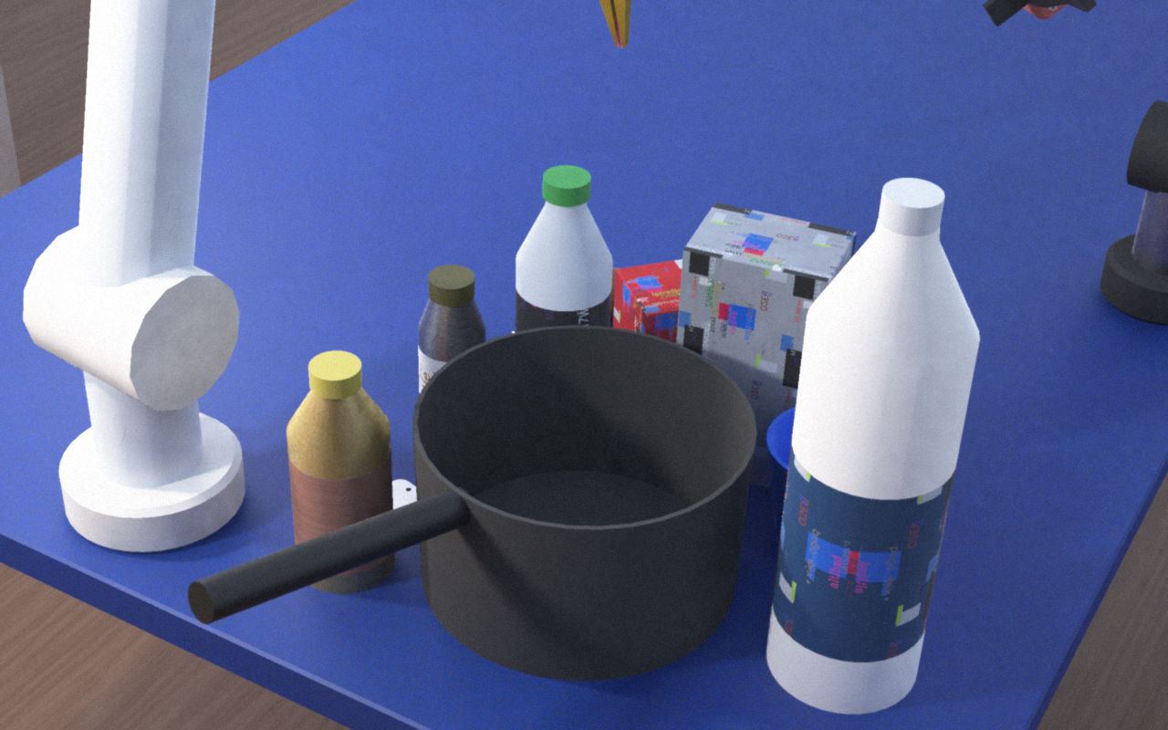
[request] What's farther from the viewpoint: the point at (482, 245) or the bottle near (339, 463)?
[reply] The point at (482, 245).
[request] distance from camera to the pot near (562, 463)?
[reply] 1.176 metres.
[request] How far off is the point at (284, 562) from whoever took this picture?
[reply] 0.897 metres.
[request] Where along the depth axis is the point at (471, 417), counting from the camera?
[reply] 1.121 metres.
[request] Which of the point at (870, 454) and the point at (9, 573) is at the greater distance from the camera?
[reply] The point at (9, 573).
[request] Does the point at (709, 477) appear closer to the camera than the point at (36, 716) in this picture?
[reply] Yes.
